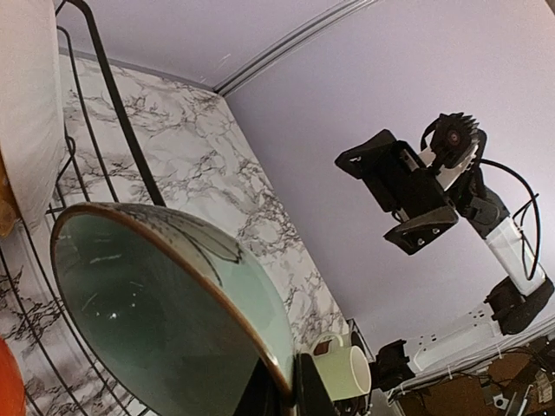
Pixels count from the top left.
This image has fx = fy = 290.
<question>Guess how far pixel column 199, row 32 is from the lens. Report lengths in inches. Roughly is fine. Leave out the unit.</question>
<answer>19</answer>
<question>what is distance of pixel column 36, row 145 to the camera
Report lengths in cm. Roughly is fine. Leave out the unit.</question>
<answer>11</answer>
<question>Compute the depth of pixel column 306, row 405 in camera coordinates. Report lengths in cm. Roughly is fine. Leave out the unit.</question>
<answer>6</answer>
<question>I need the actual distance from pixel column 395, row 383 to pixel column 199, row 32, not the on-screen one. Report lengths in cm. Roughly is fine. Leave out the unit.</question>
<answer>79</answer>
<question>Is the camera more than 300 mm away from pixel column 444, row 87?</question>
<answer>yep</answer>
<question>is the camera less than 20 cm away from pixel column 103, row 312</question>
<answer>yep</answer>
